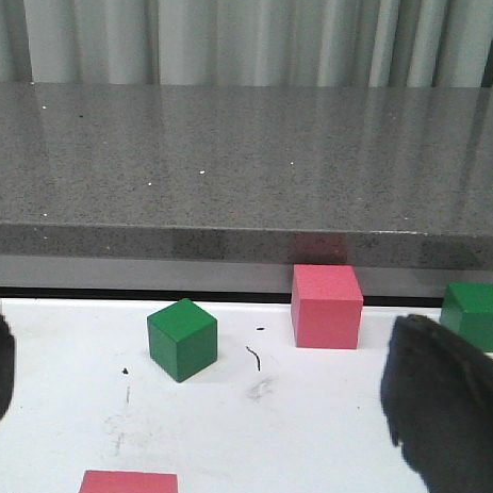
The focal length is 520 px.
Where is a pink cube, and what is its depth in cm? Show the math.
Pixel: (325, 293)
Opposite edges: (325, 347), (327, 265)
Apparent size = sqrt((327 - 325)**2 + (347 - 265)**2) = 82 px
Physical size ~ 8.2 cm
Depth = focal length * physical size / apparent size = 520 * 8.2 / 82 = 52.0 cm
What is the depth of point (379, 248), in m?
0.543
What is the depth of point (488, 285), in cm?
52.6
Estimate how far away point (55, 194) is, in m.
0.621
